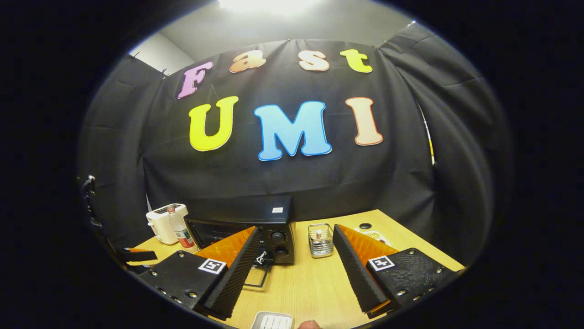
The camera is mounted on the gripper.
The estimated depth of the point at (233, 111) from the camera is 655 mm.
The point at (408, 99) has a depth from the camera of 571 mm.
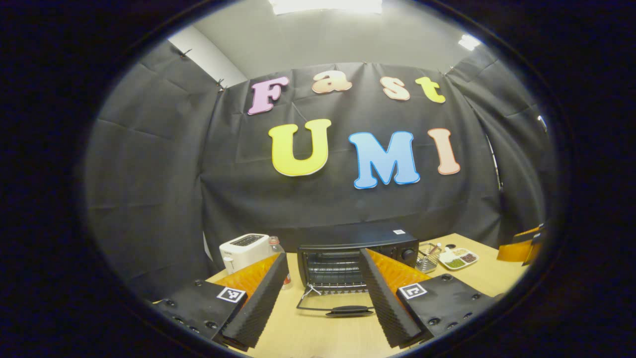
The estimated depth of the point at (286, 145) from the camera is 838 mm.
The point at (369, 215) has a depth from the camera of 745 mm.
